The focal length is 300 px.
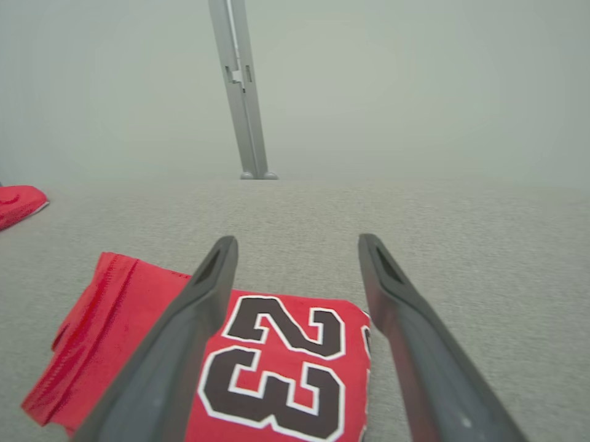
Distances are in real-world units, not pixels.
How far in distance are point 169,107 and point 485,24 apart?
71.0 cm

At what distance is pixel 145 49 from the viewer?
2.289 ft

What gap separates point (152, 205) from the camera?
0.442 meters

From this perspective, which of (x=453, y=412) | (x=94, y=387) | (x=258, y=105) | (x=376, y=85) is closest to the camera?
(x=453, y=412)

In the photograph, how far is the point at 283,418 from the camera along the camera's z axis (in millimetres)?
158

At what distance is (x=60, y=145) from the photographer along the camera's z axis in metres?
0.914

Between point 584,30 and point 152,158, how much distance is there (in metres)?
1.007

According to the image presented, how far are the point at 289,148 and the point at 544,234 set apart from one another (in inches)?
21.93

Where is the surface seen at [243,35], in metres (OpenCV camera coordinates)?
(-0.112, -0.402, 0.647)

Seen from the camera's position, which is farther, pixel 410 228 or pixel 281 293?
pixel 410 228

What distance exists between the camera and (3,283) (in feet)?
1.074

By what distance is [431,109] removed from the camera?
649 mm

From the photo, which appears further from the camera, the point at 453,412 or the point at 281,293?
the point at 281,293

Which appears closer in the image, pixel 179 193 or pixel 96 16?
pixel 179 193

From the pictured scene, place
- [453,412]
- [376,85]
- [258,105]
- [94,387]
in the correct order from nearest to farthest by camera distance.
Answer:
[453,412] → [94,387] → [376,85] → [258,105]

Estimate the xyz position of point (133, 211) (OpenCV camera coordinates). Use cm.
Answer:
(-23.3, -1.4, 43.0)

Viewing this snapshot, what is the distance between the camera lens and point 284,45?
0.639 metres

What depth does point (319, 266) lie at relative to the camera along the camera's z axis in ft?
1.002

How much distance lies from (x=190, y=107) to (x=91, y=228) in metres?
0.466

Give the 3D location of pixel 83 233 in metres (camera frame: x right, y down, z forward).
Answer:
(-0.283, 0.017, 0.394)

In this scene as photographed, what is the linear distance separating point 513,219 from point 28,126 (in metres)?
1.230

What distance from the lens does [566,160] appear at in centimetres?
64.7

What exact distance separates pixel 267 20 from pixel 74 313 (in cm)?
64.4
